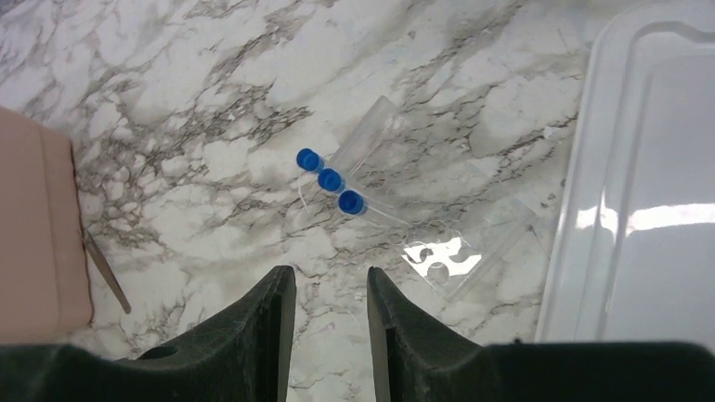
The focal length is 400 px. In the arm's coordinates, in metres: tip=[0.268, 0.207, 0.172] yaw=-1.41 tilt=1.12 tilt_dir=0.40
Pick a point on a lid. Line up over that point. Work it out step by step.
Lid: at (641, 280)
Where the gripper would land: (435, 289)
Offset right in the image ≈ 0.123 m
Offset up in the image ≈ 0.002 m
Image right, in the arm's axes = (cos(yaw), sin(yaw)) = (cos(-1.41), sin(-1.41)) = (0.160, -0.987)
Image up, in the arm's axes = (-sin(yaw), cos(yaw)) = (0.987, 0.160)
Move = offset right · image right + offset up · image up = 0.123 · (0.160, -0.987) + 0.002 · (0.987, 0.160) = (0.022, -0.121) m
Target = tip + move = (0.268, 0.207) + (0.022, -0.121) = (0.290, 0.086) m
Length of the move = √(0.022² + (-0.121)²) = 0.123 m
Lined up to begin with (within 0.02 m)? 0.123 ≥ 0.02, so no
